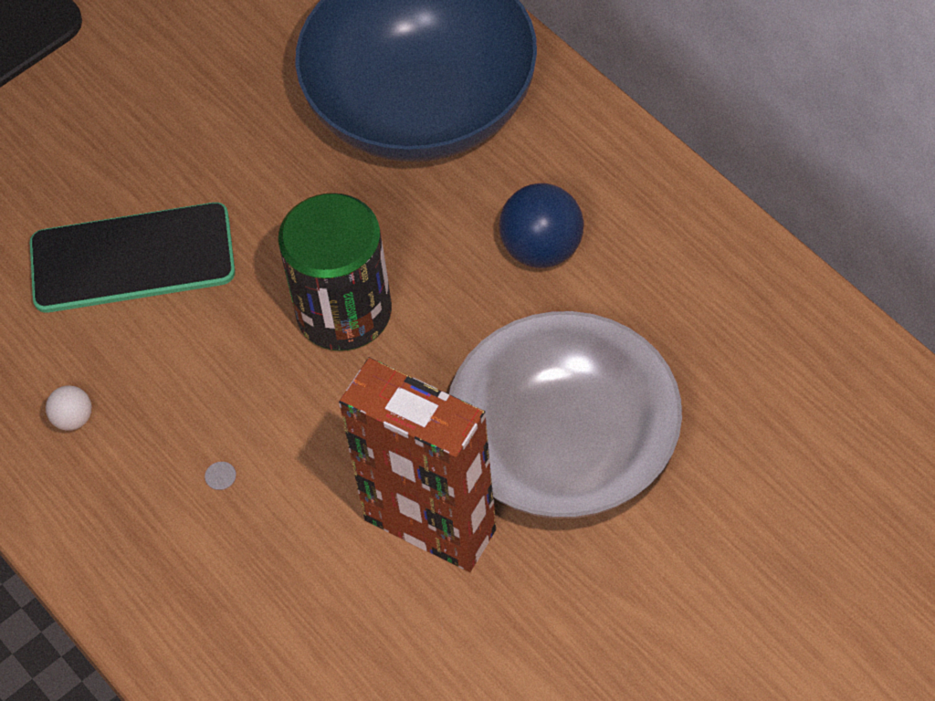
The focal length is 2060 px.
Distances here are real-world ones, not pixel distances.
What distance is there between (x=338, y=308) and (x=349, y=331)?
0.115 feet

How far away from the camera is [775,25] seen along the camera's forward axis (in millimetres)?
1843

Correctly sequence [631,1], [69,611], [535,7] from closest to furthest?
[69,611] < [631,1] < [535,7]

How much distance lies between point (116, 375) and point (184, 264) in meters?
0.105

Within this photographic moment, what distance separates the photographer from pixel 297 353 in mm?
1562

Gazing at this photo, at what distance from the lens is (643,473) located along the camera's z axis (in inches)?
57.94

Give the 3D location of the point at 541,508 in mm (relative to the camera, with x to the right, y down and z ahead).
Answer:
(53, 112, 1461)

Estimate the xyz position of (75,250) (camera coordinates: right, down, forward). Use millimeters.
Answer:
(-307, -78, 1612)

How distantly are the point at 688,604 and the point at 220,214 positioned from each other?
1.594ft

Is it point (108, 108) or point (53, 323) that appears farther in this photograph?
point (108, 108)

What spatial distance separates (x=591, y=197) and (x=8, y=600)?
1.031 metres

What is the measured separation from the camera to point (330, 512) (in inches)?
58.71

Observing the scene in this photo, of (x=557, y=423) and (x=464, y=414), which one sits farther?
(x=557, y=423)

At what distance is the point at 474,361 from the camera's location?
4.944 ft

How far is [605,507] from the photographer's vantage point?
4.703 feet

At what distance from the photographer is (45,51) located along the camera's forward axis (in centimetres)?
171.7

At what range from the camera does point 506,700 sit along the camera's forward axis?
1.410 meters
